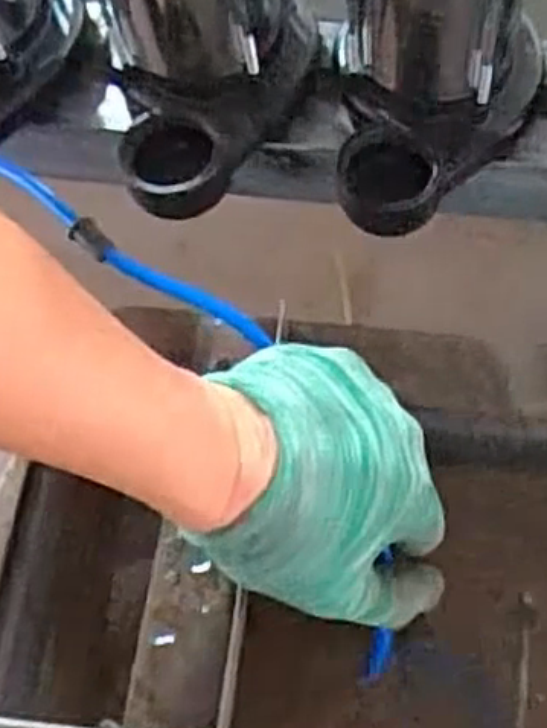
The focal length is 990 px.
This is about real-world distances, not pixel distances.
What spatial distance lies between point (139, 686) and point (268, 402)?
0.148 meters

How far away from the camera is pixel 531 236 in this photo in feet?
3.855

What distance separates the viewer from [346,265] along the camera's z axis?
1277 millimetres

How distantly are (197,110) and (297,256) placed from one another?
0.743 m

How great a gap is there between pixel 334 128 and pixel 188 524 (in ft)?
0.882

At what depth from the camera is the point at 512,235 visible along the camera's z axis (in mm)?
1186

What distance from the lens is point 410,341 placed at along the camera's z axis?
20.77 inches

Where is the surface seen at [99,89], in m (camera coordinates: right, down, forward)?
(-0.103, -0.166, 0.599)

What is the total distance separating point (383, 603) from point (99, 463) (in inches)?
5.72

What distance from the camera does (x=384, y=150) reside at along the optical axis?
52.6cm

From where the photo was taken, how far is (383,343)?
1.738 ft

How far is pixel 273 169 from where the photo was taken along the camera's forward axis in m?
0.575

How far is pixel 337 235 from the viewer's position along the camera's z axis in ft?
4.140

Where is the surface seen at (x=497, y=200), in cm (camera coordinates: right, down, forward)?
(13.5, -9.9, 58.0)

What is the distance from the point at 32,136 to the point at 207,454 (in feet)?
0.976

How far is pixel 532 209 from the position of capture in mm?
586

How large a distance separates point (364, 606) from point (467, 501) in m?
0.155

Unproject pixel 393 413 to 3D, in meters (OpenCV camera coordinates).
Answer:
(0.054, 0.022, 0.444)
